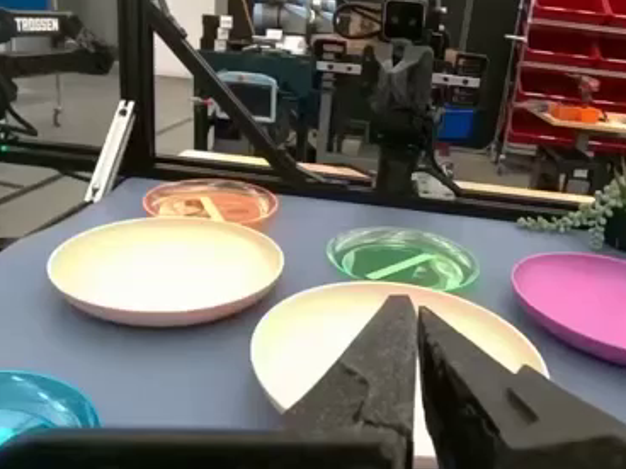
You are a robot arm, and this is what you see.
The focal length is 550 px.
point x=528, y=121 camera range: 376.4 cm
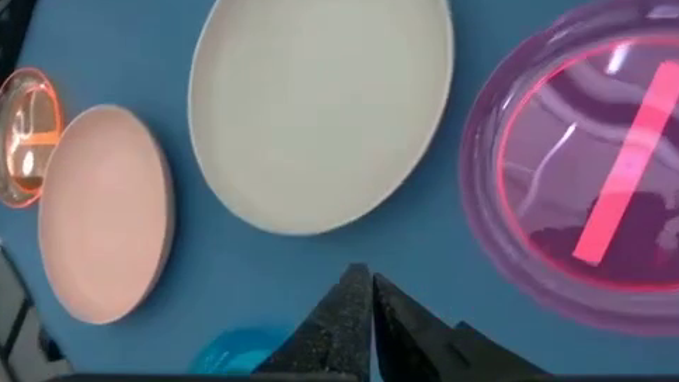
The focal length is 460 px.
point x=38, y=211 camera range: 48.8 cm
